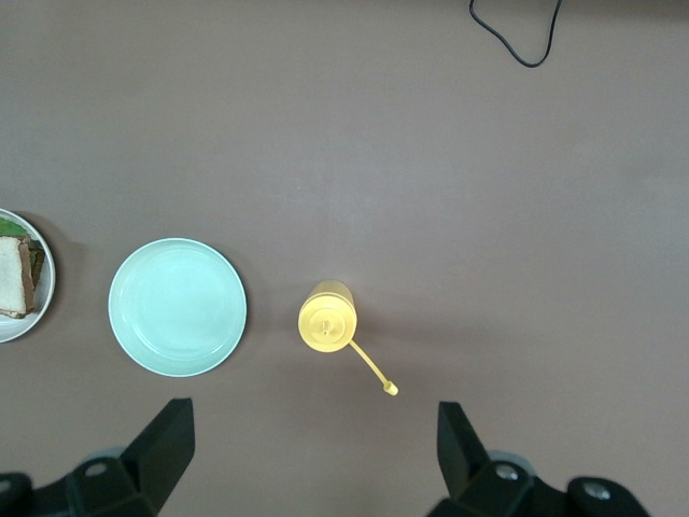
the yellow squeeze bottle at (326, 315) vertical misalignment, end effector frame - 3.0 cm down.
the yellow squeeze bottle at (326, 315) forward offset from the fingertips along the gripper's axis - 27.4 cm.
